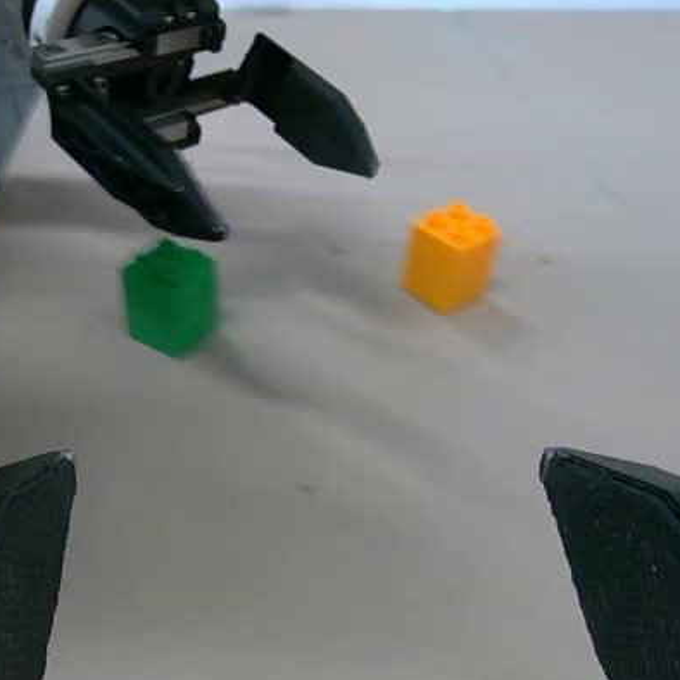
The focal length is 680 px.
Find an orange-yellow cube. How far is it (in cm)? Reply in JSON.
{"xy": [453, 254], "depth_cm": 30.6}
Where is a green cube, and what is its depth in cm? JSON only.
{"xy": [170, 295], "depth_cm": 27.5}
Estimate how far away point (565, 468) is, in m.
0.094
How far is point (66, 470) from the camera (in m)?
0.096
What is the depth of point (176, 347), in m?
0.296
